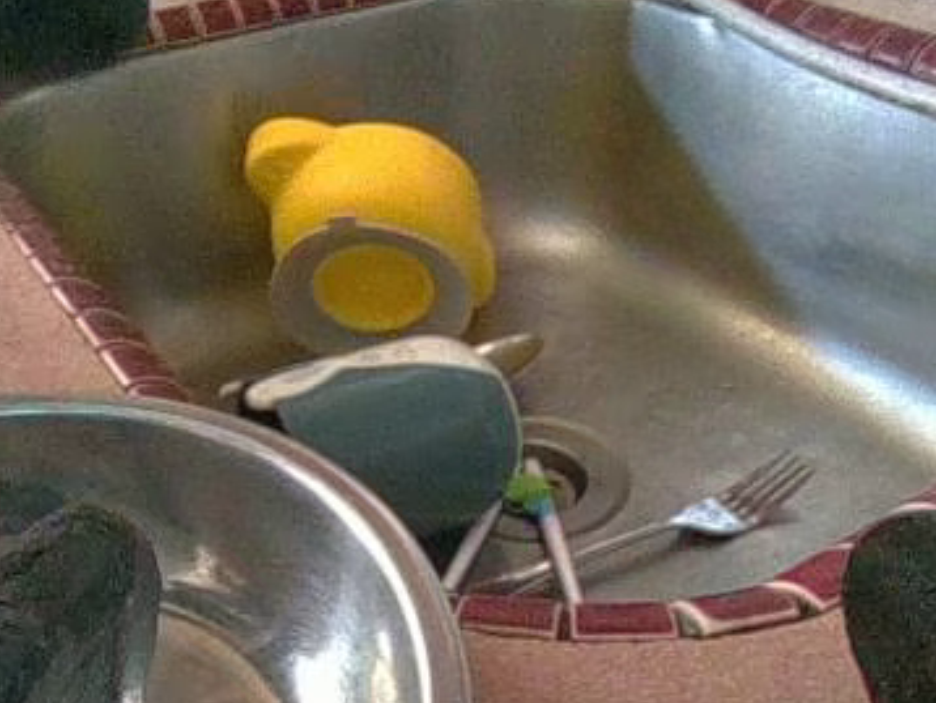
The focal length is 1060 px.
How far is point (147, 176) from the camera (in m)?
0.475
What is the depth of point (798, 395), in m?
0.463
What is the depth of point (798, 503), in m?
0.421
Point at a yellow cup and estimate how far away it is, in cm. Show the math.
Position in the image: (377, 215)
Edge pixels: (273, 240), (482, 208)
Size in the image = √((482 - 273)² + (240 - 208)²) = 211 px
Real size ≈ 9.8 cm
Distance = focal length × real size / size in the image = 1060 × 9.8 / 211 = 49.2 cm
